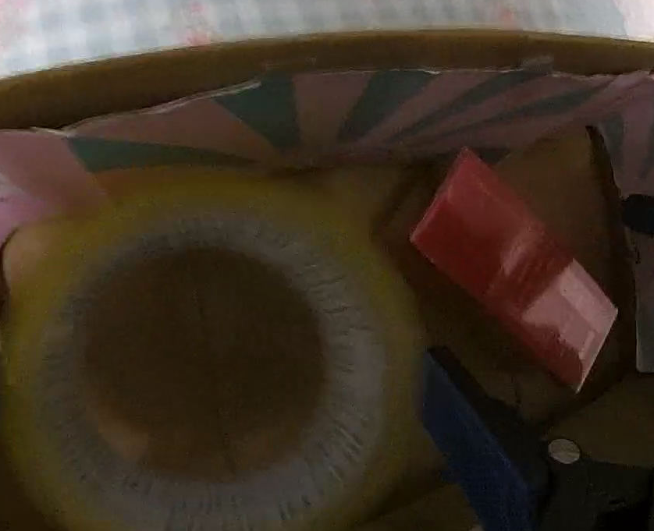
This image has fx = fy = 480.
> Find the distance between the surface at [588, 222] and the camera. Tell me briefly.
Along the camera's viewing axis, the surface at [588, 222] is 210 mm out.
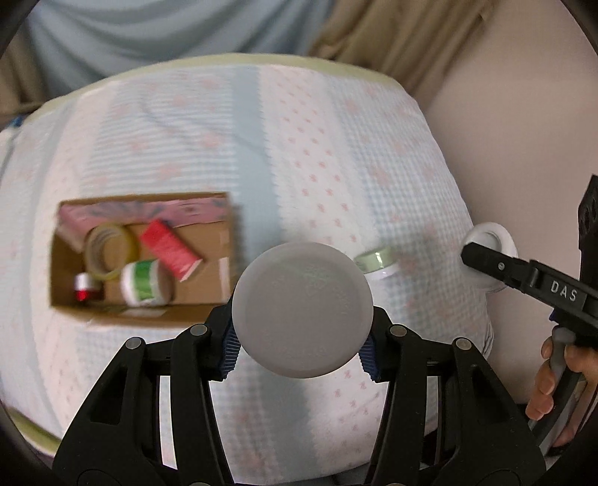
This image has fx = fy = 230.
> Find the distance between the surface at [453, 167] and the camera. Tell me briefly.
Along the camera's viewing axis, the surface at [453, 167] is 691 mm out.
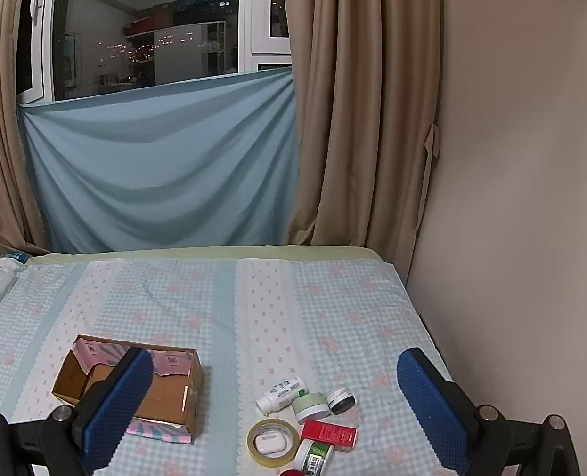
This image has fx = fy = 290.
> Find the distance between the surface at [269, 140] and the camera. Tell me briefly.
Along the camera's viewing axis, the surface at [269, 140] is 1045 mm out.
